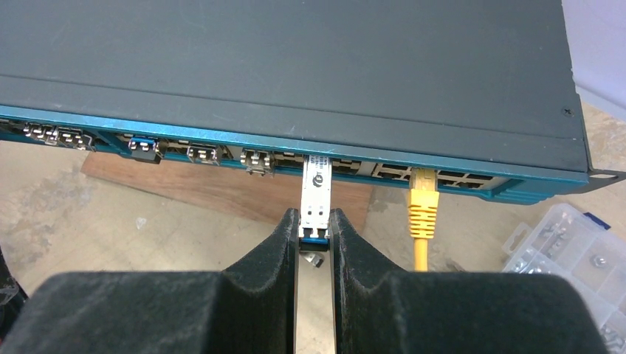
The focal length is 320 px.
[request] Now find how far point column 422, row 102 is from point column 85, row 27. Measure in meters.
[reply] about 0.17 meters
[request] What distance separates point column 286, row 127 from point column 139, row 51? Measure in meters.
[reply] about 0.08 meters
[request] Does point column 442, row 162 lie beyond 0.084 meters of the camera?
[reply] yes
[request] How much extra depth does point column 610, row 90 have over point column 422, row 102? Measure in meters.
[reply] about 0.29 meters
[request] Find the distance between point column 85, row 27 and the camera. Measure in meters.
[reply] about 0.16 meters
